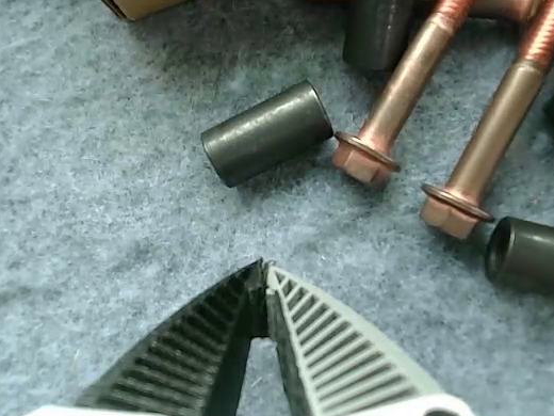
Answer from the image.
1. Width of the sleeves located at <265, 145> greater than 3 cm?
no
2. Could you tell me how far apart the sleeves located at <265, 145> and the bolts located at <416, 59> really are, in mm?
46 mm
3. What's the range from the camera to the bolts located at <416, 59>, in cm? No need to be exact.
13 cm
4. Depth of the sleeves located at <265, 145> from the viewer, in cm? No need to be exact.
13 cm
